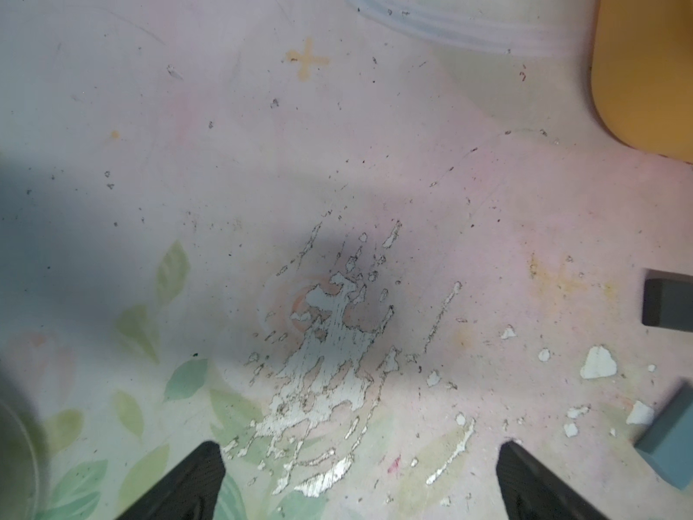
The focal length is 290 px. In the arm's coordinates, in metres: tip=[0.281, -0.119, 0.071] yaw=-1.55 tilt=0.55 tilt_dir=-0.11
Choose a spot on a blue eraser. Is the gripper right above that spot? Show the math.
Blue eraser: at (692, 425)
Going straight down, the gripper lands at: (355, 382)
Error right in the picture ≈ 0.179 m
Error up in the picture ≈ -0.021 m
Picture right, in the arm's axes = (cos(yaw), sin(yaw)) = (cos(-1.55), sin(-1.55)) = (0.021, -1.000)
Picture up, in the arm's axes = (-sin(yaw), cos(yaw)) = (1.000, 0.021)
Move = error right × picture right + error up × picture up = 0.179 × (0.021, -1.000) + (-0.021) × (1.000, 0.021) = (-0.017, -0.179) m
Goal = tip + move = (0.281, -0.119) + (-0.017, -0.179) = (0.264, -0.298) m
Length of the move = √((-0.017)² + (-0.179)²) = 0.180 m
Lined up (within 0.02 m)? 0.180 ≥ 0.02, so no
